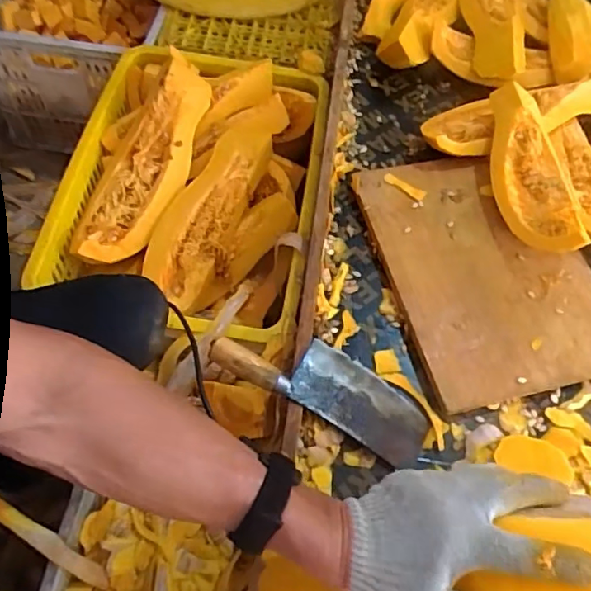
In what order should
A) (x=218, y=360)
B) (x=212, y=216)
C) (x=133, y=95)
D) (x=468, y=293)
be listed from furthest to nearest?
(x=133, y=95), (x=212, y=216), (x=468, y=293), (x=218, y=360)

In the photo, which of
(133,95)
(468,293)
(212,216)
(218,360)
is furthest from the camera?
(133,95)

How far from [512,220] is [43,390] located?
25.24 inches

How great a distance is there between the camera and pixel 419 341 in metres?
0.691

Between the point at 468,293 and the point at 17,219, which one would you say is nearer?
the point at 468,293

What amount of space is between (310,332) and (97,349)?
1.120 feet

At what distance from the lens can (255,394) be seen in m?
0.685

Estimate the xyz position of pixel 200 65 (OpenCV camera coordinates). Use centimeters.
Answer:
(-16.4, -40.0, 96.2)

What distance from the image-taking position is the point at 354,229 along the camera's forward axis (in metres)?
0.793

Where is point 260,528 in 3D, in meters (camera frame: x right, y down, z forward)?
(-0.024, 0.159, 0.377)

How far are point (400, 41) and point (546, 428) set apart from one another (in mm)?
638

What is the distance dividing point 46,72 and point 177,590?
0.928 meters

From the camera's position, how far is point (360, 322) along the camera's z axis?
72.7cm

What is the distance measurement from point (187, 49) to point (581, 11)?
0.674m

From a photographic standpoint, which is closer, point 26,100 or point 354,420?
point 354,420

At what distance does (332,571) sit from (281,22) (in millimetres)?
956

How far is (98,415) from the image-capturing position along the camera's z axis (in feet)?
1.144

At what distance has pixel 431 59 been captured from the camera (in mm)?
942

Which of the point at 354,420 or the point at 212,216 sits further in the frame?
the point at 212,216

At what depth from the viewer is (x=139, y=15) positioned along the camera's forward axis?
4.039ft

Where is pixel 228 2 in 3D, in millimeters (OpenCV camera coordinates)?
(-123, -536, 1011)

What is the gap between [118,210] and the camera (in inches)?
32.70

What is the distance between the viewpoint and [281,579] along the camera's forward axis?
46.9 centimetres
